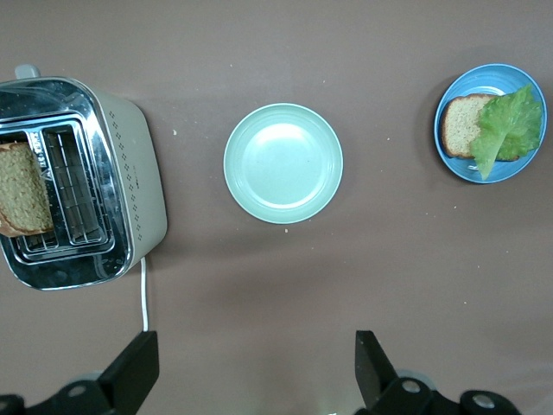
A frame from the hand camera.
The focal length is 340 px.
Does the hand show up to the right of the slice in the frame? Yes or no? Yes
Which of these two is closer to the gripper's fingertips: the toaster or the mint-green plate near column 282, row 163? The toaster
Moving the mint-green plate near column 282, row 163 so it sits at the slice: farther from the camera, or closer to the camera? Closer
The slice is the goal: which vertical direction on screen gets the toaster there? Down
